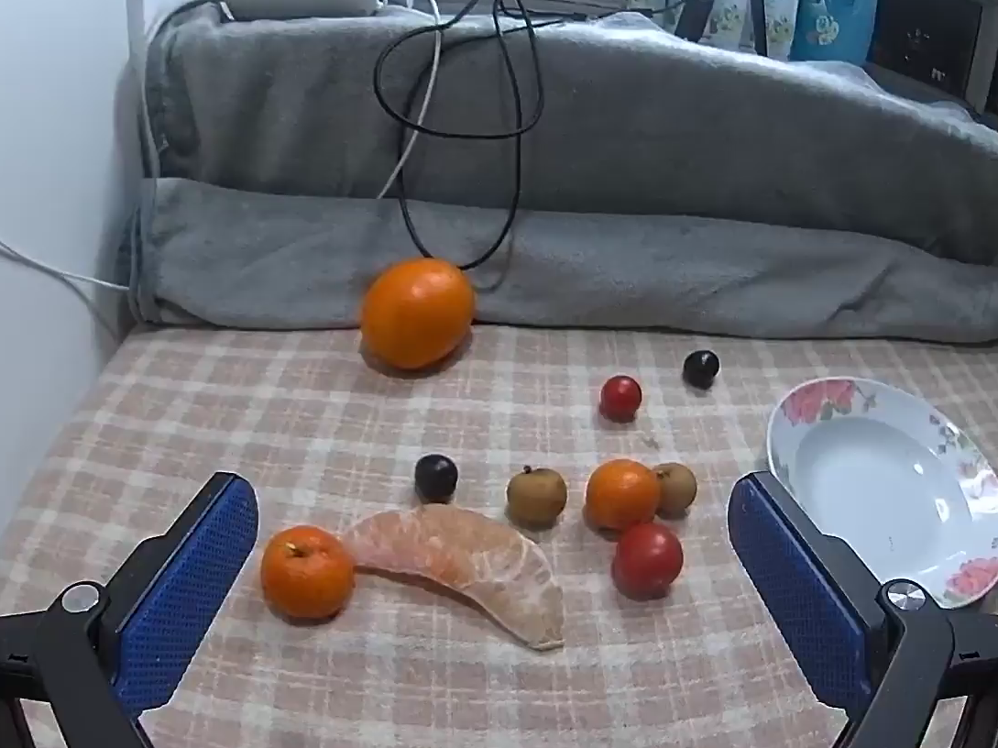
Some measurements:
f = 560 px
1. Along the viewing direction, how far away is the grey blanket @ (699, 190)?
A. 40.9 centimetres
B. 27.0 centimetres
A
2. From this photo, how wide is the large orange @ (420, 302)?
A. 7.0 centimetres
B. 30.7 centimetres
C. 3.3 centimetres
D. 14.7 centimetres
A
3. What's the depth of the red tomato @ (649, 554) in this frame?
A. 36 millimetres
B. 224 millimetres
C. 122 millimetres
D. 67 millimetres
B
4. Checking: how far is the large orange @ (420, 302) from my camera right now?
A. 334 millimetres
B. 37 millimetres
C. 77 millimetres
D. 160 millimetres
A
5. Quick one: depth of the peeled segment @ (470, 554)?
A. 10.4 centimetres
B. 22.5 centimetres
B
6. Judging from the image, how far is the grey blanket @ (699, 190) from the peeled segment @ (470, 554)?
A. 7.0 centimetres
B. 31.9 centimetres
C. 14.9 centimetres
B
